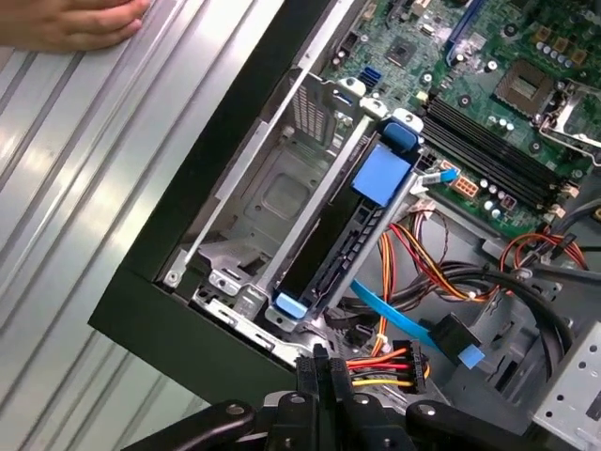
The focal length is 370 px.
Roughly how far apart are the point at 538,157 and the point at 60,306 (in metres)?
0.47

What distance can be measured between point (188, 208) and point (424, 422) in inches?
5.30

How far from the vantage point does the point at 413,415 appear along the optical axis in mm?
104

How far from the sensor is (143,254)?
181 mm

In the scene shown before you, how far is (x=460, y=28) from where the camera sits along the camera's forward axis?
322 mm

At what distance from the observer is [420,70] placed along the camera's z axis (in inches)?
12.97

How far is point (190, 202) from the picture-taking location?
0.590ft

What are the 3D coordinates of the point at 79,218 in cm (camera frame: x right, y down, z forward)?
(-21.7, -1.2, 36.1)

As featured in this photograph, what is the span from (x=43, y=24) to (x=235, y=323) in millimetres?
332

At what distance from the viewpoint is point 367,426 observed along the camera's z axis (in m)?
0.10

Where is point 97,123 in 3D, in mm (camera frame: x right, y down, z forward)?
(-198, -104, 358)

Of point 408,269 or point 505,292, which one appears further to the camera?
point 408,269

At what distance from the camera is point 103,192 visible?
1.180 feet

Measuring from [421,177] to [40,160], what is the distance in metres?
0.35

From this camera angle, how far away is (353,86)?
0.19 meters

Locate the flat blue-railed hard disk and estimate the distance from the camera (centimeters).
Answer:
[333,248], 19.9 centimeters

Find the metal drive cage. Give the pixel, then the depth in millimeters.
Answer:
(273, 188), 349 millimeters

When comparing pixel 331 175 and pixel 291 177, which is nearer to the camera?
pixel 331 175

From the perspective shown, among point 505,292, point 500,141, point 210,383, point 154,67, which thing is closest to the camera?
point 210,383
